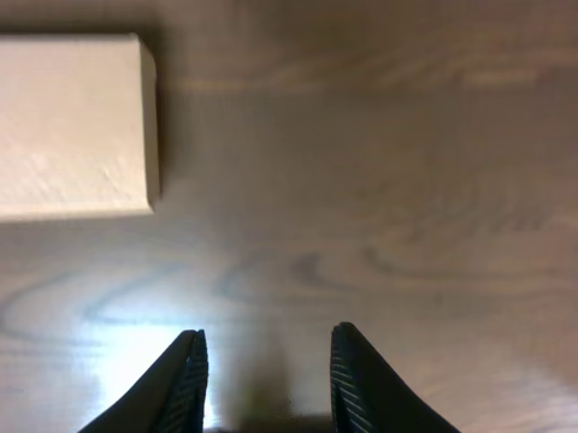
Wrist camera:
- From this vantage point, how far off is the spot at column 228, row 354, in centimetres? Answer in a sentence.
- Looking through the camera, the spot at column 228, row 354 is about 42.6 cm away.
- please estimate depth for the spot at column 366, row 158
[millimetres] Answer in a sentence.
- The spot at column 366, row 158 lies at roughly 451 mm from the camera.
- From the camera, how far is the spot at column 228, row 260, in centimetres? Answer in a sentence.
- The spot at column 228, row 260 lies at roughly 42.4 cm from the camera.
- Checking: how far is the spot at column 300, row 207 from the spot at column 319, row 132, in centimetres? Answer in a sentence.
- distance from the spot at column 300, row 207 to the spot at column 319, row 132 is roughly 8.6 cm
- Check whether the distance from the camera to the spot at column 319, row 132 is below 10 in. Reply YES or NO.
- NO
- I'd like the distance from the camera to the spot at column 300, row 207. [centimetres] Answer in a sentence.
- The distance between the lens and the spot at column 300, row 207 is 43.8 cm.
